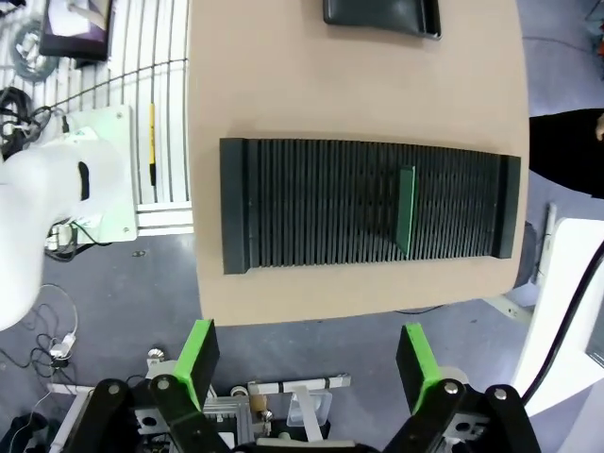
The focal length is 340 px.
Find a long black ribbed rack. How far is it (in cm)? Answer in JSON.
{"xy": [307, 202], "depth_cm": 46.1}
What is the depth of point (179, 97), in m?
0.538
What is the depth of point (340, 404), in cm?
168.7
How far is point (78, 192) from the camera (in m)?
0.398
